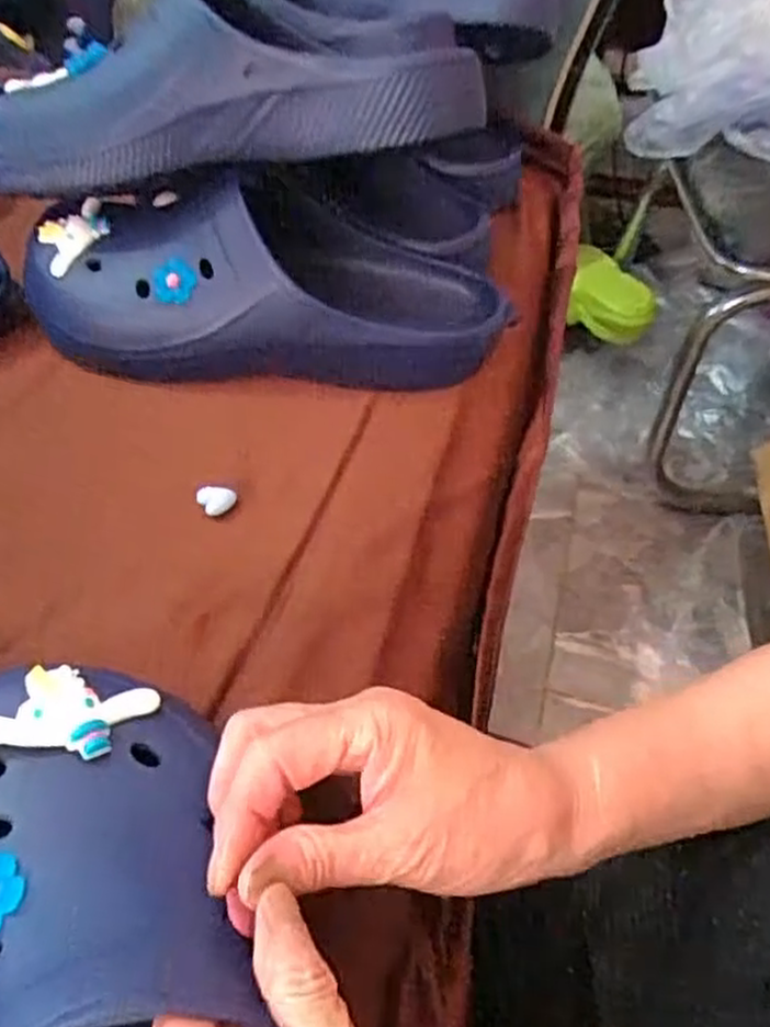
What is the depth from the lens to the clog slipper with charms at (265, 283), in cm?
49.8
